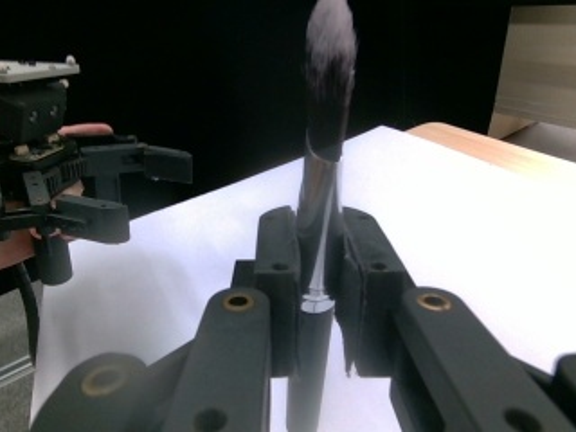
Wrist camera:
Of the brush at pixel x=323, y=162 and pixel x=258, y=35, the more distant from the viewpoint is pixel x=258, y=35.
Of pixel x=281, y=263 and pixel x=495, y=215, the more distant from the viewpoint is pixel x=495, y=215.
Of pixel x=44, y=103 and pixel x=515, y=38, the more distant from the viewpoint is pixel x=515, y=38.
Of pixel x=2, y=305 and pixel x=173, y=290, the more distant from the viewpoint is pixel x=2, y=305.
